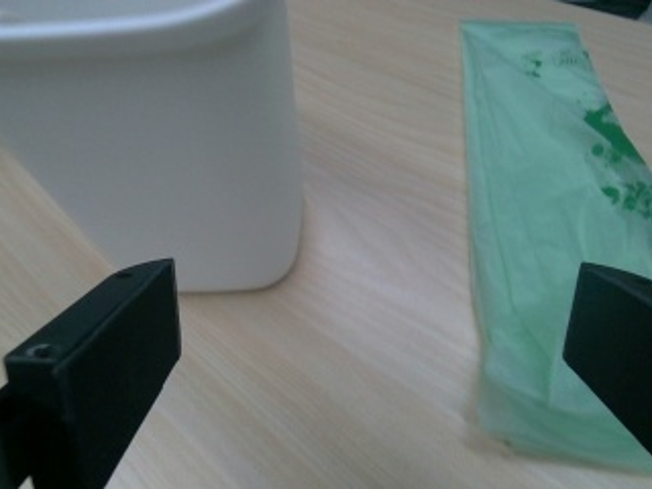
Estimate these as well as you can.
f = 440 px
Measure the bin at x=131, y=123 to the bag at x=569, y=214, straight line. Use centimeters. 24.3 cm
What depth does the camera see the bag at x=569, y=214 at (centimeters)? 26.6 cm
What depth would a depth sensor at the camera report for point x=602, y=27 (centimeters)? 39.9 cm
